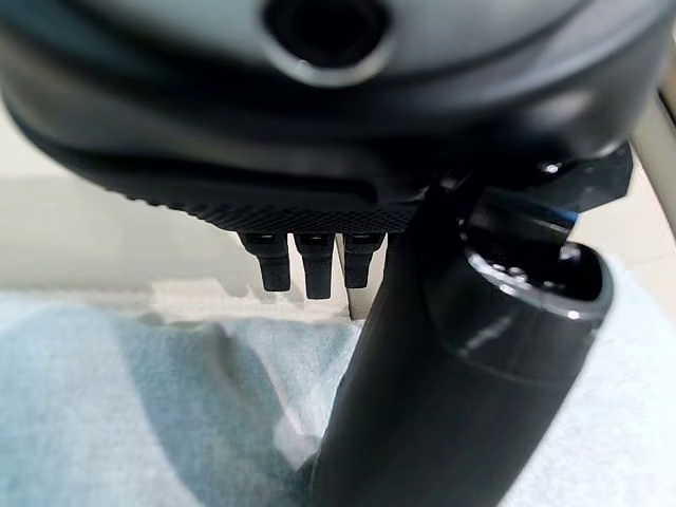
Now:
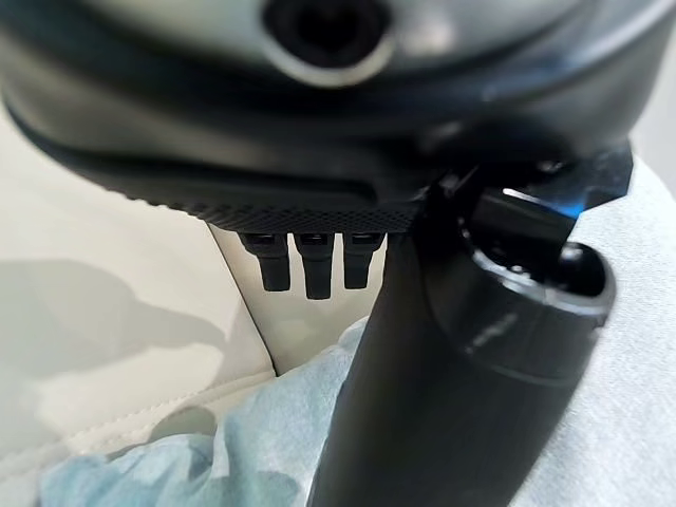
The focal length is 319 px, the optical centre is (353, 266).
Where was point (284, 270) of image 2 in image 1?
on the gripper
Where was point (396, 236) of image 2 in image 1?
on the gripper
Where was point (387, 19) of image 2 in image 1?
on the gripper
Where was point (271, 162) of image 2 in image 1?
on the gripper
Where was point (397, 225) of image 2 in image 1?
on the gripper
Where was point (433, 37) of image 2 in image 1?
moved
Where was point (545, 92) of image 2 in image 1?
on the gripper
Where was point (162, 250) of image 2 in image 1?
hidden
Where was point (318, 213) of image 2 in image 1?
on the gripper
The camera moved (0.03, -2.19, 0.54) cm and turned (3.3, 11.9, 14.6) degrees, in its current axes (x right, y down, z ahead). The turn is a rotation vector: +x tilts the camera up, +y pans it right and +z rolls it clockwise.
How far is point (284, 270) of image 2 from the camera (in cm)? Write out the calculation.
Match in image 1: it moves with the camera, so can't triangulate
Depth ≈ 13.9 cm
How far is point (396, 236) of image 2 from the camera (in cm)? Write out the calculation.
Match in image 1: it moves with the camera, so can't triangulate
Depth ≈ 8.2 cm
